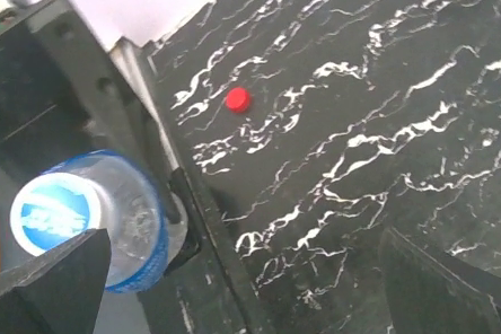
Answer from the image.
With the camera held level facing north, which way from centre lies the blue-labelled bottle located at column 95, row 194, west or east?
west
To protect a centred gripper from the blue-and-white cap located at column 58, row 209, on which side should a bumper pad go, right or left?
left
Someone sees this photo directly on a screen. Which half, right or left, should they look at to find the blue-labelled bottle located at column 95, row 194?
left
